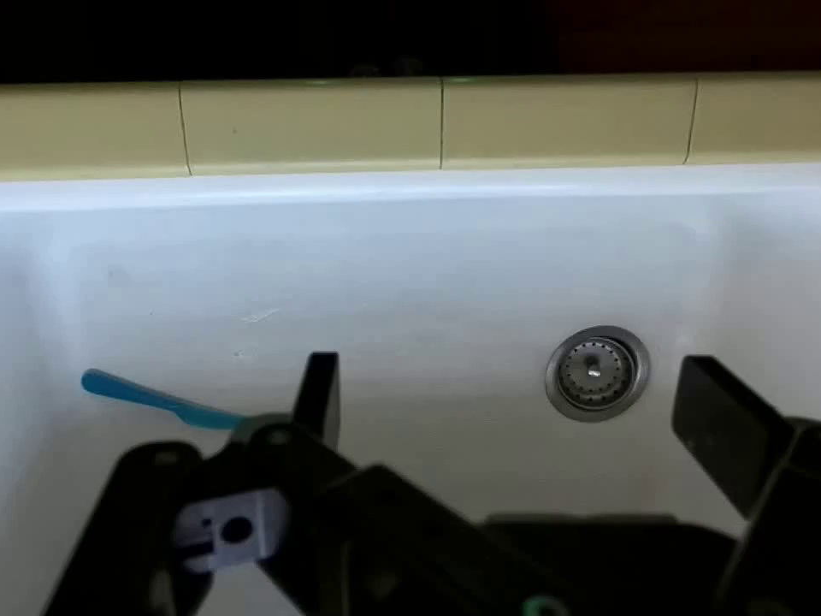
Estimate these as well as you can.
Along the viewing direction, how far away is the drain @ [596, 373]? 26.1 inches.
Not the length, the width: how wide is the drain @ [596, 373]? 4.3 inches.
